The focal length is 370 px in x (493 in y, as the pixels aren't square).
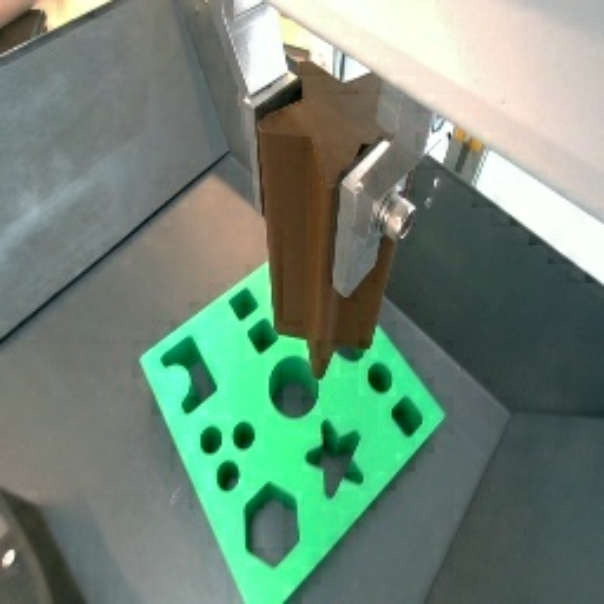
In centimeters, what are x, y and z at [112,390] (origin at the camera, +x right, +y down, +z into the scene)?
(-21.5, 7.8, 43.0)

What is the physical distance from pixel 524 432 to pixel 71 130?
61.9cm

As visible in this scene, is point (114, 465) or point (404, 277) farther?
point (404, 277)

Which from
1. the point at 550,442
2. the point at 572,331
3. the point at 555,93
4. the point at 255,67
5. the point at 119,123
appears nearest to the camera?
the point at 555,93

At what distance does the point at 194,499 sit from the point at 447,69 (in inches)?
15.32

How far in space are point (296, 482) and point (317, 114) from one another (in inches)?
10.98

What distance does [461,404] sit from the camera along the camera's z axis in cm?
43.2

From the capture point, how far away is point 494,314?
0.386m

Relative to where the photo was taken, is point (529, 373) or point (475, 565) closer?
point (475, 565)

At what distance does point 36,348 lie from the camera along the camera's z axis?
0.452m

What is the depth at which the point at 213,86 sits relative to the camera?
0.561 m

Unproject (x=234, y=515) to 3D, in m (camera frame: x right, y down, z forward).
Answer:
(-0.054, 0.144, 0.329)

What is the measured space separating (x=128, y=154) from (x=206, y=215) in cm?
12.5

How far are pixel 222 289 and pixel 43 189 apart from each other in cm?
24.7

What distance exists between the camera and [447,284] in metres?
0.413

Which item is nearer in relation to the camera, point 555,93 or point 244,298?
point 555,93

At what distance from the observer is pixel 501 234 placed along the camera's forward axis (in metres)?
0.341

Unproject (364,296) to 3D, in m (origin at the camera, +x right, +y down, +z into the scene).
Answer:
(0.029, -0.002, 0.157)

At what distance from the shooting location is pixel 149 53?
52.6cm

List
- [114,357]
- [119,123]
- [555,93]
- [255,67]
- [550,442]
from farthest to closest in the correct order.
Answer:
[119,123] > [114,357] > [550,442] > [255,67] > [555,93]

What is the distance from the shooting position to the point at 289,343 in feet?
1.324

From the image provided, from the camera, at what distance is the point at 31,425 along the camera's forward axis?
41.1 cm

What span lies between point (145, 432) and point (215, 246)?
0.696ft
